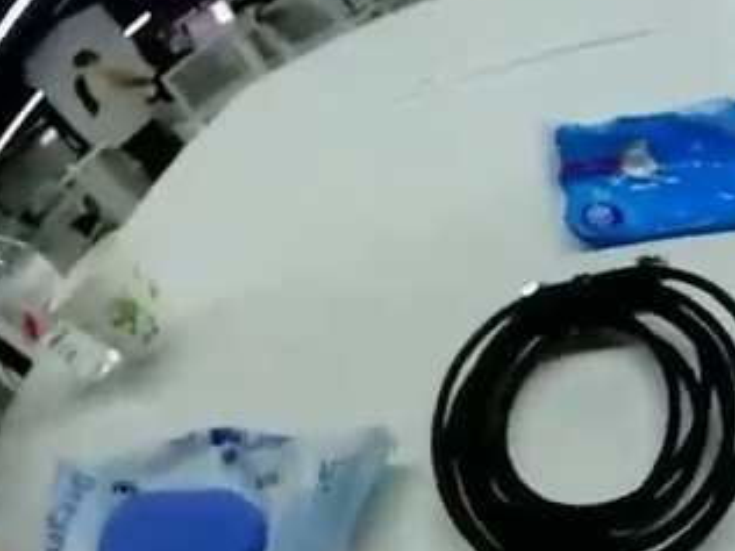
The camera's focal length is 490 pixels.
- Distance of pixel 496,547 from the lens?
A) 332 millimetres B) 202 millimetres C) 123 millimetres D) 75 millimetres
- C) 123 millimetres
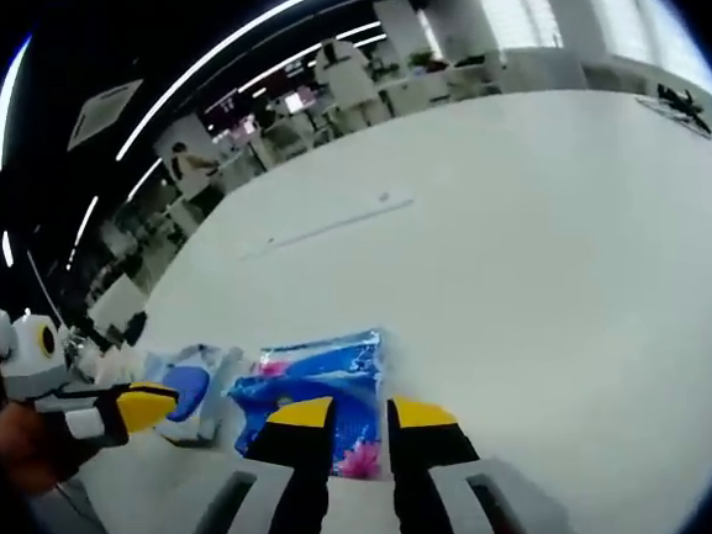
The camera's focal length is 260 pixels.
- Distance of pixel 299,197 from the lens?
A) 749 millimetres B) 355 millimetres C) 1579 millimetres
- A) 749 millimetres
